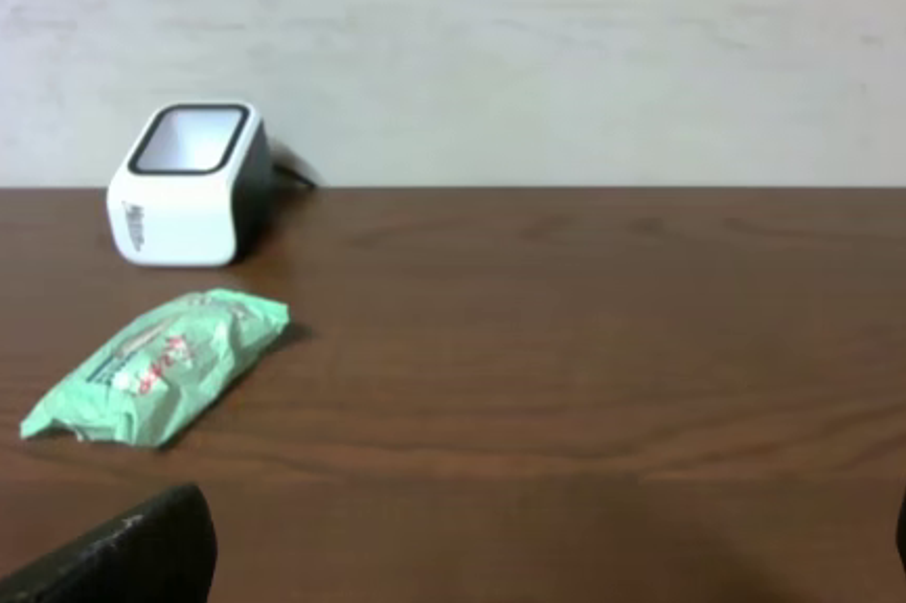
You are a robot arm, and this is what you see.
**Mirror this picture across its vertical midline: is the white barcode scanner now left or right of centre?**
right

**In photo terms, if a rope tied to the white barcode scanner is pulled leftwards, does the white barcode scanner move away from the centre or toward the centre?**
away from the centre

**Relative to the gripper in the camera image, which side does the mint-green packet at <143, 386> occupy, right or left?**
left

